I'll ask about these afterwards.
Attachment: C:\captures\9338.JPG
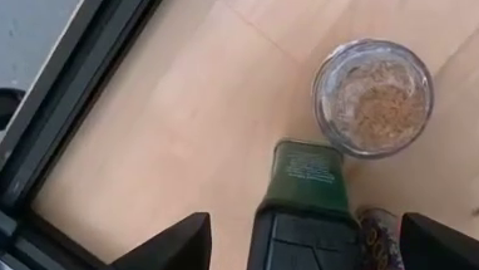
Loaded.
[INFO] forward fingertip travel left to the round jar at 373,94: 0.03 meters.
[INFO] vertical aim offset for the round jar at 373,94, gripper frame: Up 0.03 meters.
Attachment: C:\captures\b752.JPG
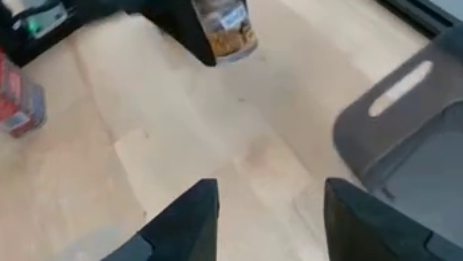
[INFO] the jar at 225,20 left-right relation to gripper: Left.
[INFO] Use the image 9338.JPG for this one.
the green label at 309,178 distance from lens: 0.14 meters.
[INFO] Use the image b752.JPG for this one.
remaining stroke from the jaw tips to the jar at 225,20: 0.24 meters.
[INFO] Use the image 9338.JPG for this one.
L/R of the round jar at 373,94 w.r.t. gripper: Right.
